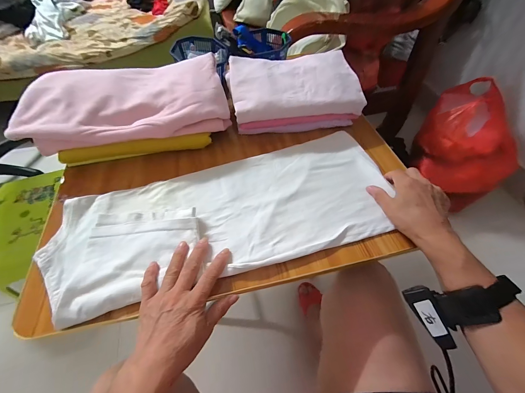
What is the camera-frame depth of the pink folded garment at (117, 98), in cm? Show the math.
Opposite edges: (9, 120), (224, 89)
Actual size across the line of sight ~ 39.6 cm
Size in the image = sqrt((224 - 9)**2 + (120 - 89)**2) = 217 px
Focal length ~ 240 px
Depth = focal length * actual size / size in the image = 240 * 39.6 / 217 = 43.8 cm
